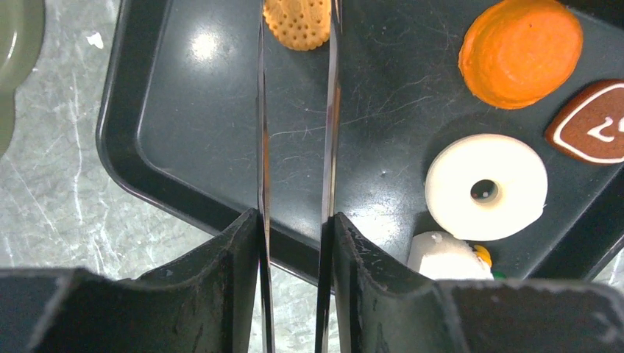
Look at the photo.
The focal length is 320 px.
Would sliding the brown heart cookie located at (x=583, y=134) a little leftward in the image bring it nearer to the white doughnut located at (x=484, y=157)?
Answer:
yes
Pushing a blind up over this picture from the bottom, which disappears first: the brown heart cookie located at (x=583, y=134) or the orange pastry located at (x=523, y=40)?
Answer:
the brown heart cookie
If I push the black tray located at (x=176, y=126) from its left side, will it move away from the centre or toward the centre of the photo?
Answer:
toward the centre
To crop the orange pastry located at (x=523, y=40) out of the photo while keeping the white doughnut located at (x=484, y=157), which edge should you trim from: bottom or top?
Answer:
top
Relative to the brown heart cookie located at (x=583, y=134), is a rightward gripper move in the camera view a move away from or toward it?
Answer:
toward
